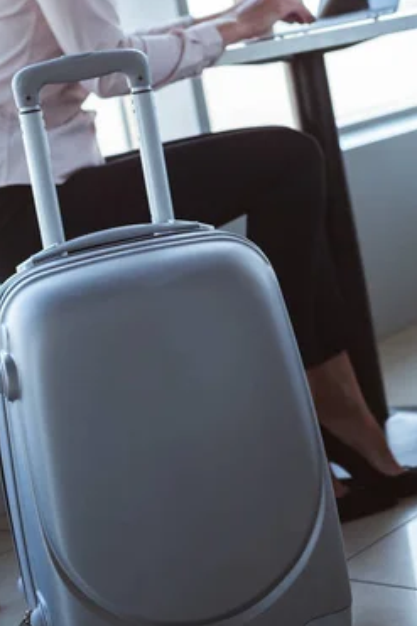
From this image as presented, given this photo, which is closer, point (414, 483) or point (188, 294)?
point (188, 294)

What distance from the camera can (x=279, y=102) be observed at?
331cm

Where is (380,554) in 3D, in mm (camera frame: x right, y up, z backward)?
(232, -325, -1944)

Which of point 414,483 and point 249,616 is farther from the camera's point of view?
point 414,483

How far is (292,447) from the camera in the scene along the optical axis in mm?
1493

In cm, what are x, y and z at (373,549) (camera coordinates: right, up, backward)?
(23, -32, -197)

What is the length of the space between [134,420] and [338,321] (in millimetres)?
775

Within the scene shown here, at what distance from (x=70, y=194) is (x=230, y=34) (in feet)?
1.09

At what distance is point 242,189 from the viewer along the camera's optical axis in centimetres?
206

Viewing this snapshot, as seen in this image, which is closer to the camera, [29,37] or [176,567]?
[176,567]

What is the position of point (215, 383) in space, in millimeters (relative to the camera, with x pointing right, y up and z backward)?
(7, -72, -1460)

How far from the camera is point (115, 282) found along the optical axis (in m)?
1.45

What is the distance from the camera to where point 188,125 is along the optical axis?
3032mm

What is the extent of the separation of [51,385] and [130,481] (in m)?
0.12

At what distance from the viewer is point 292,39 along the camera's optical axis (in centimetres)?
208

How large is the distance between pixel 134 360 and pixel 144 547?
0.19 meters

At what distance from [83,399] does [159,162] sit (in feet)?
0.99

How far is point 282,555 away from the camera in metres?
1.48

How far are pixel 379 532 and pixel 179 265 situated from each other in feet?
2.34

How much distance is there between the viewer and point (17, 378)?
1451 mm

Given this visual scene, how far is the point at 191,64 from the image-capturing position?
202cm
